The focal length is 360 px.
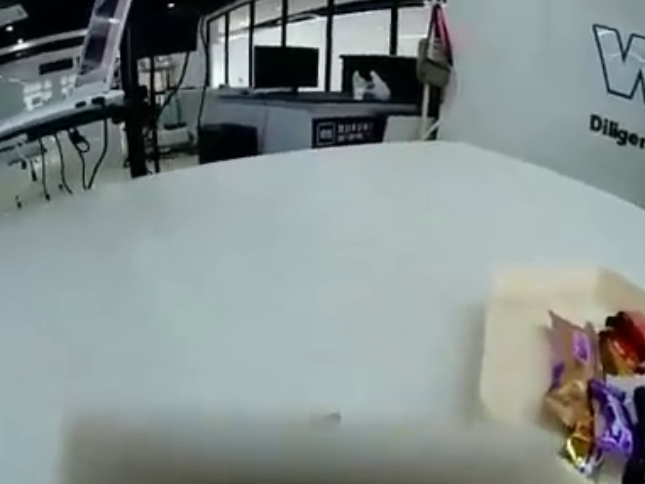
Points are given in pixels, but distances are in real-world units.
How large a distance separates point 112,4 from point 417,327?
632 mm

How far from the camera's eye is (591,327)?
6.41 inches

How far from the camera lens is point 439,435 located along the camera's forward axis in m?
0.136

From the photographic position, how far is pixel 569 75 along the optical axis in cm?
169.2

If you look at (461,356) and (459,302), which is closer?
(461,356)

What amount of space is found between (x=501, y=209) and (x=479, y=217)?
65mm

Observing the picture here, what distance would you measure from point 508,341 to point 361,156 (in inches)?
19.52

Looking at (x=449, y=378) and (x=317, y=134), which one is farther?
(x=317, y=134)

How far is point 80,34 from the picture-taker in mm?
4196

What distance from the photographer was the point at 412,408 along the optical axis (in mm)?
150

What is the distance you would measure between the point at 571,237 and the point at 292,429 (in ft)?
1.287

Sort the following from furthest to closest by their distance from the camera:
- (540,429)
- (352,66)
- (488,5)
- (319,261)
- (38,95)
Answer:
(38,95) > (352,66) > (488,5) > (319,261) > (540,429)

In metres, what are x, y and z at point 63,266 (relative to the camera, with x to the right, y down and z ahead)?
(-0.217, 0.018, 0.242)

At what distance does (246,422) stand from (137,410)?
0.171 ft

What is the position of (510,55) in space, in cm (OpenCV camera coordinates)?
(122.9, -122.5, 185.5)

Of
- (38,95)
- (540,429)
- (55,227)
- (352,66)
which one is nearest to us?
(540,429)

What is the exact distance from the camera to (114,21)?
1.286 feet

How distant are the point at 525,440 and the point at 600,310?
0.145 m

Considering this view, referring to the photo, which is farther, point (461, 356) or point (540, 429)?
point (461, 356)

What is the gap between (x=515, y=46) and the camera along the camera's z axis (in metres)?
1.810

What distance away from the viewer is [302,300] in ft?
0.740

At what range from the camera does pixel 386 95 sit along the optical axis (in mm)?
2167

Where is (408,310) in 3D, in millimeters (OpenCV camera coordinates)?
(55, 43, 221)
